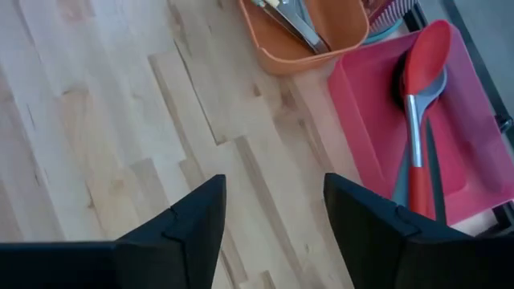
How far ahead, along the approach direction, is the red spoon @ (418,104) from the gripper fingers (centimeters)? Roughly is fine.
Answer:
About 26 centimetres.
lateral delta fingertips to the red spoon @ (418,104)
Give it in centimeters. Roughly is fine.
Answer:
21 centimetres right.
